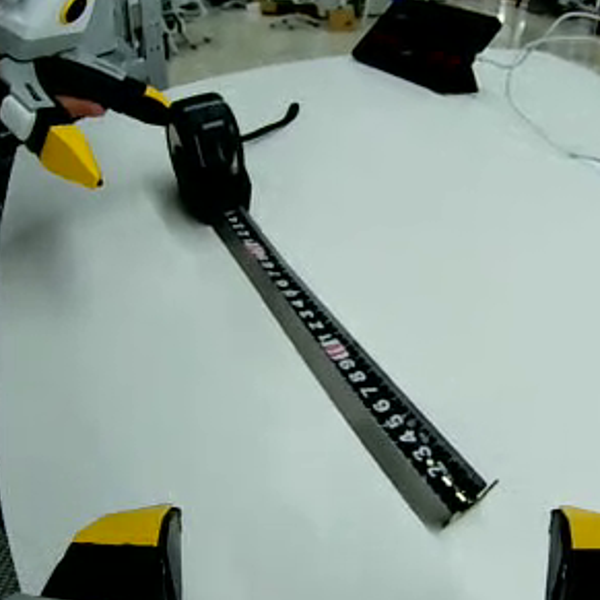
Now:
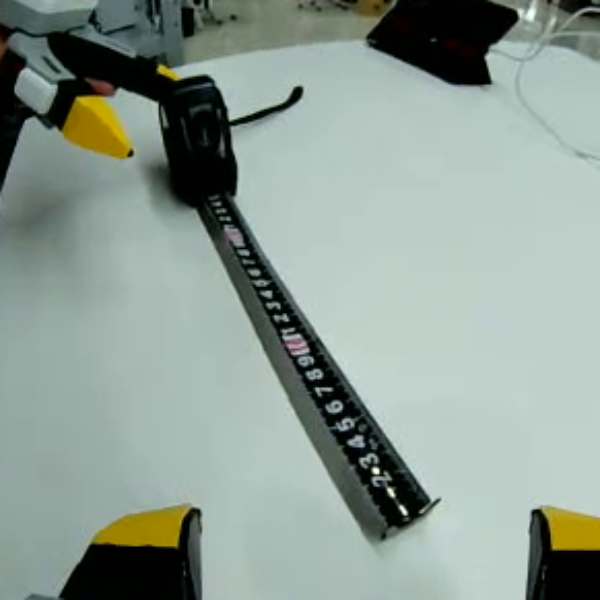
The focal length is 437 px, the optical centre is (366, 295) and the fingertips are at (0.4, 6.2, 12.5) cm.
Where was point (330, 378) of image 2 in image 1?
[374, 379]
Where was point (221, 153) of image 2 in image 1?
[234, 169]
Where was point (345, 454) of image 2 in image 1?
[399, 449]
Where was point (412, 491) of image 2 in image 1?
[467, 478]
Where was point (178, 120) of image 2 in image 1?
[191, 137]
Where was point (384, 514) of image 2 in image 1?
[445, 501]
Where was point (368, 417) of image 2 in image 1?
[416, 413]
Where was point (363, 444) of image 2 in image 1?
[414, 438]
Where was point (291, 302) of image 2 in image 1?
[324, 309]
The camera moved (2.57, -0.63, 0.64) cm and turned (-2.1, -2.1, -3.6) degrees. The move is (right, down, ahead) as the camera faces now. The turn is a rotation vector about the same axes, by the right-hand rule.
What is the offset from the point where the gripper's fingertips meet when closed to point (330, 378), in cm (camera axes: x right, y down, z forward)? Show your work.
Match in image 1: (374, 379)
Lens distortion: small
With the camera's turn undone = (374, 379) rotated by (2.1, 2.1, 3.6) degrees = (385, 363)
Shift in x = 385 − 330 = 55 px
Pixels from centre = 385 − 366 = 19 px
Depth = (focal length × move right − pixels from centre × move ahead) / shift = (437 × 2.57 − 19 × 0.64) / 55 = (1123.09 − 12.16) / 55 = 1110.93 / 55 = 20.2 cm
Right of the camera = (x − centre x) × depth / focal length = (330 − 366) × 20.2 / 437 = -1.7 cm
Down from the camera = (y − centre y) × depth / focal length = (378 − 295) × 20.2 / 437 = 3.8 cm
From the fingertips = (right, down, depth) − fingertips = (-1.7, 3.8, 20.2) − (0.4, 6.2, 12.5) = (-2.1, -2.4, 7.7) cm
Between the fingers? no
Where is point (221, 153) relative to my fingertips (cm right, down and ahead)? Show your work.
Match in image 1: (234, 169)
Lens distortion: too large to triangulate
Depth ≈ 28.6 cm
Right of the camera ≈ -10.3 cm
Down from the camera ≈ -10.0 cm
From the fingertips = (right, down, depth) − fingertips = (-10.3, -10.0, 28.6) − (0.4, 6.2, 12.5) = (-10.7, -16.2, 16.1) cm
Between the fingers? no
